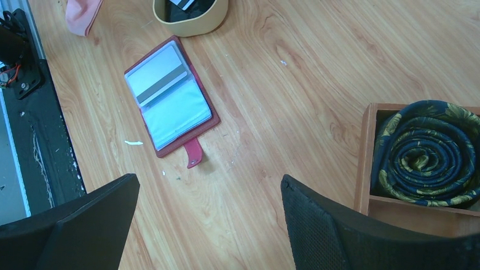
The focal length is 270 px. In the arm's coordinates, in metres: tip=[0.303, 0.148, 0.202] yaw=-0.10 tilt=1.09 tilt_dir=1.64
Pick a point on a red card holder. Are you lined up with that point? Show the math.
Red card holder: pixel (187, 141)
Where the gripper would land if it went straight down: (260, 191)
Offset right in the image ≈ -0.097 m
Offset up in the image ≈ 0.069 m
Image right, in the arm's axes = (cos(yaw), sin(yaw)) = (cos(-0.10), sin(-0.10)) = (0.995, -0.100)
Image up, in the arm's axes = (-sin(yaw), cos(yaw)) = (0.100, 0.995)
Move = offset right × image right + offset up × image up = -0.097 × (0.995, -0.100) + 0.069 × (0.100, 0.995) = (-0.090, 0.078) m
Goal = tip + move = (0.303, 0.148) + (-0.090, 0.078) = (0.213, 0.226) m
Distance to move = √((-0.090)² + 0.078²) = 0.119 m
Lined up (within 0.02 m)? 0.119 ≥ 0.02, so no
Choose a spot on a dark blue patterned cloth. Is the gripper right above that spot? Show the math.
Dark blue patterned cloth: pixel (426, 153)
Where the gripper would land if it went straight down: (260, 191)
Offset right in the image ≈ 0.158 m
Offset up in the image ≈ 0.030 m
Image right, in the arm's axes = (cos(yaw), sin(yaw)) = (cos(-0.10), sin(-0.10)) = (0.995, -0.100)
Image up, in the arm's axes = (-sin(yaw), cos(yaw)) = (0.100, 0.995)
Move = offset right × image right + offset up × image up = 0.158 × (0.995, -0.100) + 0.030 × (0.100, 0.995) = (0.160, 0.014) m
Goal = tip + move = (0.303, 0.148) + (0.160, 0.014) = (0.463, 0.162) m
Distance to move = √(0.160² + 0.014²) = 0.161 m
Lined up (within 0.02 m)? 0.161 ≥ 0.02, so no
